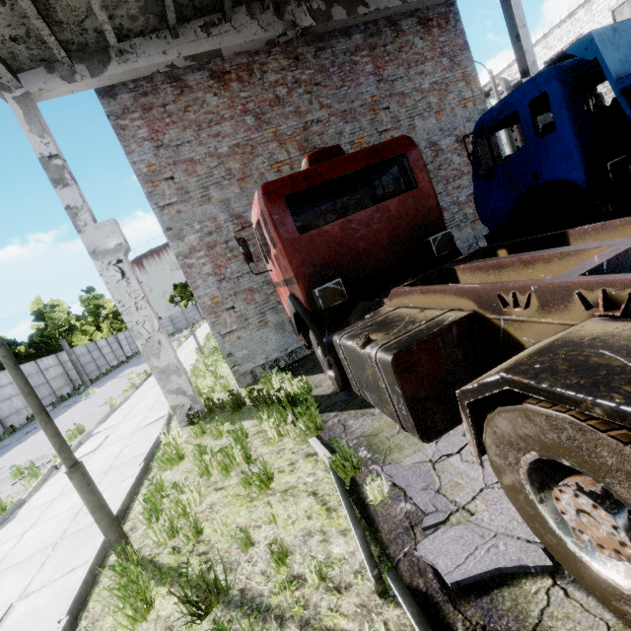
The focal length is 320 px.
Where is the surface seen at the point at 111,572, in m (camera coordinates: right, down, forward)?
(-2.15, 2.72, 3.34)

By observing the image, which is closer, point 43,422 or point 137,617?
point 137,617

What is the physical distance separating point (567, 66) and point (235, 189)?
6.89m

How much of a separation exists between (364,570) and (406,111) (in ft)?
35.6

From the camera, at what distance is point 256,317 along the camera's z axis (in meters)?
8.52

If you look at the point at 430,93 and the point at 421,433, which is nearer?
the point at 421,433

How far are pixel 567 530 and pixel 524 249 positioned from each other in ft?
8.91

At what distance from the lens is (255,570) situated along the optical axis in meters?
2.85

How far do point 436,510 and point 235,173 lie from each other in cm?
827

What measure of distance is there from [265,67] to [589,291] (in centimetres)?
951

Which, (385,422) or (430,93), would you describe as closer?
(385,422)

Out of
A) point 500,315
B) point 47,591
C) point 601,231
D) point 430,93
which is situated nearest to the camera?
point 500,315

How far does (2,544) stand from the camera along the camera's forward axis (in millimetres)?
5379

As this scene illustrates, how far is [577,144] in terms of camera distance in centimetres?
506

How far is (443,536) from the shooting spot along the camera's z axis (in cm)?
242

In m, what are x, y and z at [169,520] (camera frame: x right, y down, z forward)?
(-1.72, 2.40, 3.70)

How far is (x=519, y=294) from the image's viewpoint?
7.03ft

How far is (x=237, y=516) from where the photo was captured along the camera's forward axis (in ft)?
12.0

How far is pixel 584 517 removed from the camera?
1.56 meters

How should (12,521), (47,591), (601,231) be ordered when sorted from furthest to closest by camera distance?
(12,521) > (47,591) > (601,231)

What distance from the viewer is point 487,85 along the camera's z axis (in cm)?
2895

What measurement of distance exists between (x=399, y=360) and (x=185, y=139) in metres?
8.14

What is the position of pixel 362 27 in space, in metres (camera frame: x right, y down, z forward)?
(1.32, -8.10, 8.86)
